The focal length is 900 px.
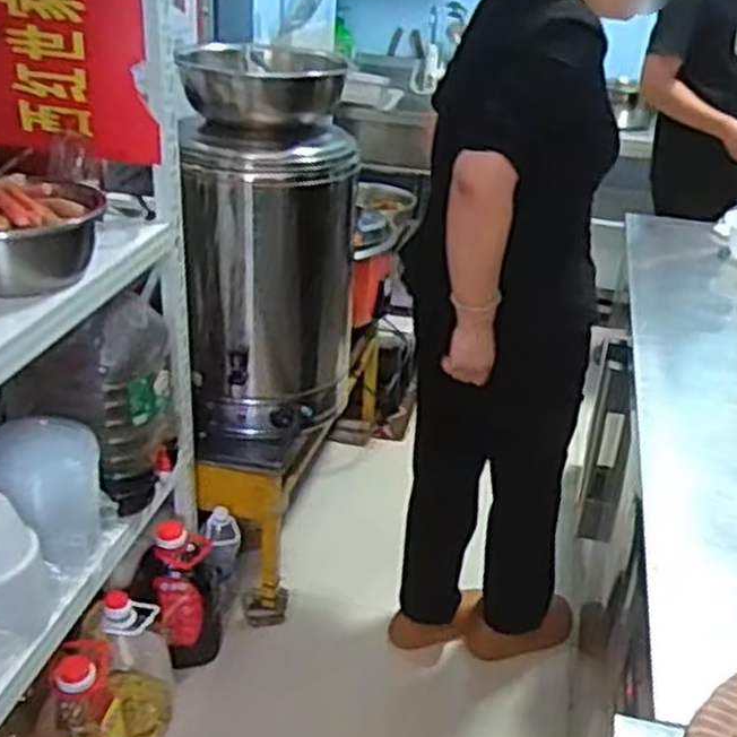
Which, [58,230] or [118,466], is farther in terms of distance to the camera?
[118,466]

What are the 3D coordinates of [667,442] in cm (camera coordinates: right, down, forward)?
(47.5, 12.0, 142.2)

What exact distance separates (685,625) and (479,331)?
643 millimetres

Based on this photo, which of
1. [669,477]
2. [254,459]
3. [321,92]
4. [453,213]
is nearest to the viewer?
[669,477]

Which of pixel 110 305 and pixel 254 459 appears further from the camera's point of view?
pixel 254 459

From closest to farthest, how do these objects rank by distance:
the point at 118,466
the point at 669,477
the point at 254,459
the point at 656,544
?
the point at 656,544, the point at 669,477, the point at 118,466, the point at 254,459

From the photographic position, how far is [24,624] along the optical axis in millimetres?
1379

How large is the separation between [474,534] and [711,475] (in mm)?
854

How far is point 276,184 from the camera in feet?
6.328

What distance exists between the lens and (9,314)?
130.0 cm

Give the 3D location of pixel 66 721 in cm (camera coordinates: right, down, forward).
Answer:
(-57.9, 67.9, 170.2)

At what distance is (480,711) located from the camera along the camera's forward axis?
74.58 inches

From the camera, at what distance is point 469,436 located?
1.980 meters

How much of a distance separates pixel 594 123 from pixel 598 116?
0.043 ft

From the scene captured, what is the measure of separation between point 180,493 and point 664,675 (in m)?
1.266

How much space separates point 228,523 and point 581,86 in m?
1.246

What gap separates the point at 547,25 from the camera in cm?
130.6

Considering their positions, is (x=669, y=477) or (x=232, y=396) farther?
(x=232, y=396)

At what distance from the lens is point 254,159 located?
6.254ft

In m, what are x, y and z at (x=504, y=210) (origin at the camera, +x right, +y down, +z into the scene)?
(0.211, -0.241, 1.409)

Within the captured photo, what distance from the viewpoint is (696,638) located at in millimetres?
1007

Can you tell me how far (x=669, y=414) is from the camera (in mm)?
1534

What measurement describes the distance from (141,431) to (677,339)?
1310 millimetres
